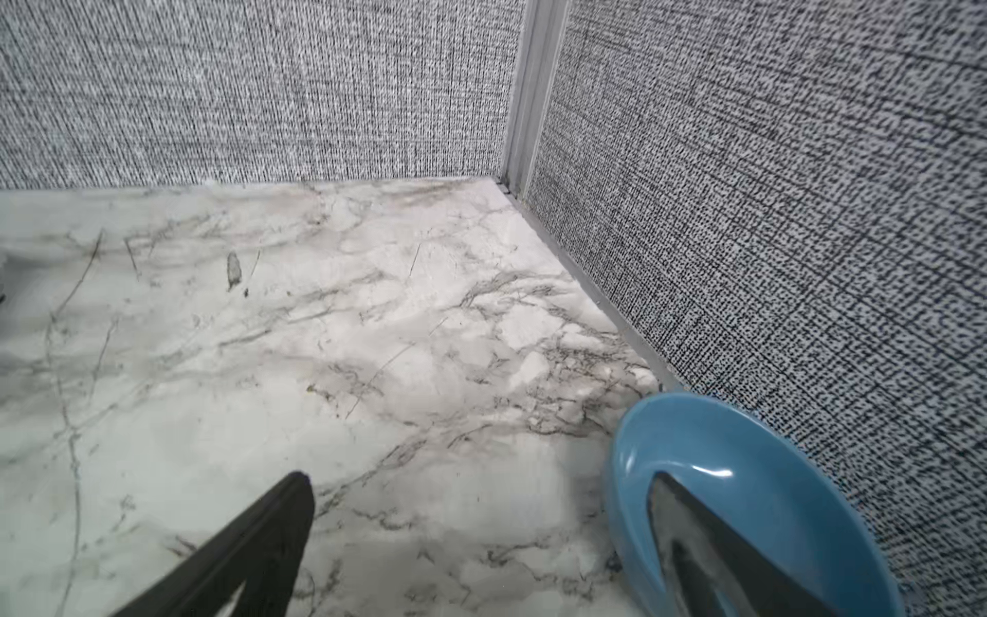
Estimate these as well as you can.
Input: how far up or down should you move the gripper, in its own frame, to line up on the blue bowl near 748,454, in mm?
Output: Down 78 millimetres.
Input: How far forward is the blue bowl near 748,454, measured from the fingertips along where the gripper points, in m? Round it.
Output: Around 0.08 metres.
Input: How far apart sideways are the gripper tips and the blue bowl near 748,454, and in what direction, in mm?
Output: Right 156 millimetres.
